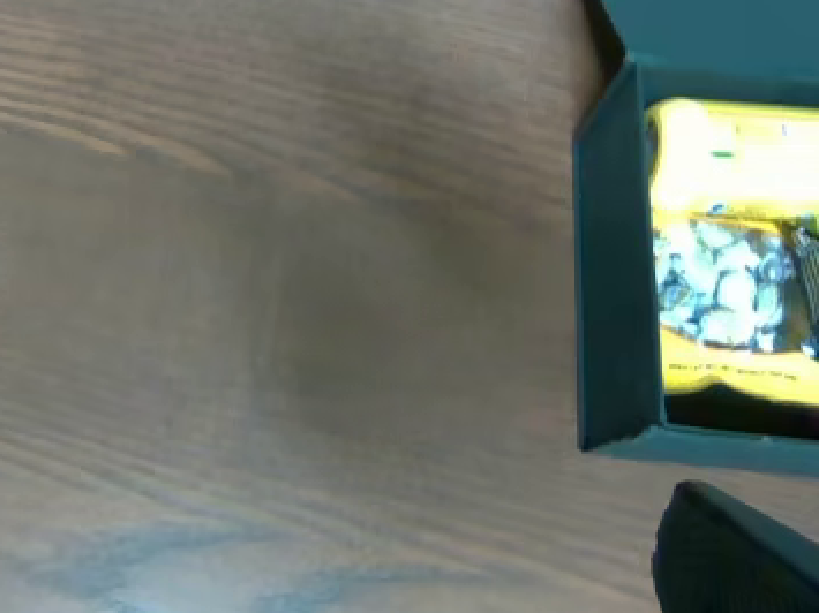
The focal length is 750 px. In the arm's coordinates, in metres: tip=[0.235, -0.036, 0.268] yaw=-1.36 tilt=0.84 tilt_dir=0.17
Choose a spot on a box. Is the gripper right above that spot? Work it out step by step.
Box: pixel (746, 10)
Going straight down, the gripper lands at: (278, 549)
Gap right in the image ≈ 0.257 m
Gap up in the image ≈ 0.284 m
Image right, in the arm's axes = (cos(yaw), sin(yaw)) = (cos(-1.36), sin(-1.36)) = (0.209, -0.978)
Image up, in the arm's axes = (-sin(yaw), cos(yaw)) = (0.978, 0.209)
Move = gap right × image right + gap up × image up = 0.257 × (0.209, -0.978) + 0.284 × (0.978, 0.209) = (0.331, -0.192) m
Target = tip + move = (0.235, -0.036) + (0.331, -0.192) = (0.566, -0.228) m
Length of the move = √(0.331² + (-0.192)²) = 0.383 m
Lined up (within 0.02 m)? 0.383 ≥ 0.02, so no
